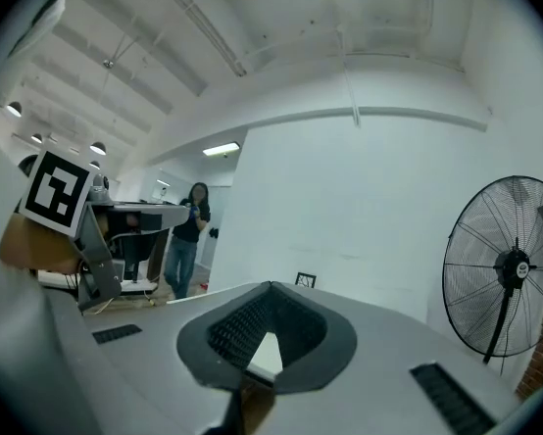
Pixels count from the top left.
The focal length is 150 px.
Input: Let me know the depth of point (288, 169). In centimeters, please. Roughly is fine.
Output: 112 cm
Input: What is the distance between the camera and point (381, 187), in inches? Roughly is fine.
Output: 32 in
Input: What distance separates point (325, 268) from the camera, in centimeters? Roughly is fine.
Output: 82 cm
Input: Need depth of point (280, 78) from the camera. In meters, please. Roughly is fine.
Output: 1.49 m
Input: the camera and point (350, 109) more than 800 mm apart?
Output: yes
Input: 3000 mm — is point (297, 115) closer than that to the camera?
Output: yes
